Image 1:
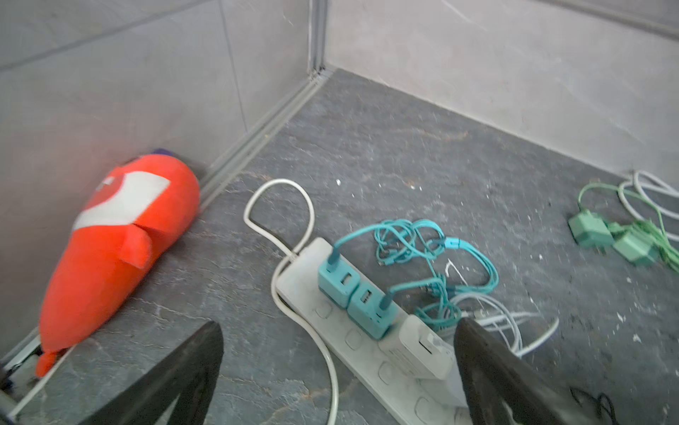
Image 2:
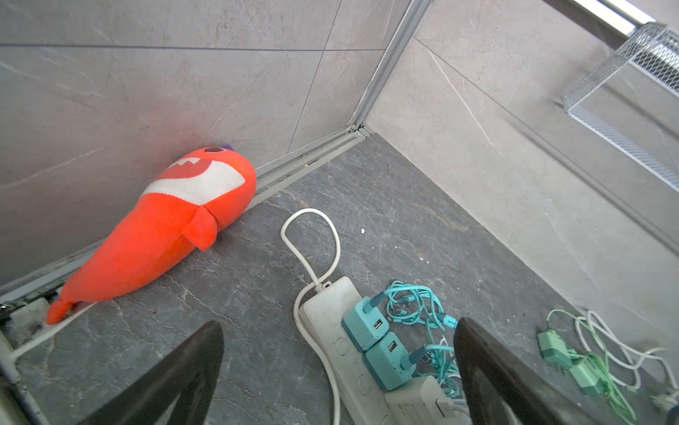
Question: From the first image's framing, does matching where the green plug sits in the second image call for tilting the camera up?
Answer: yes

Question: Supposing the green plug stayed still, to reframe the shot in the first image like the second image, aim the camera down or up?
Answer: up

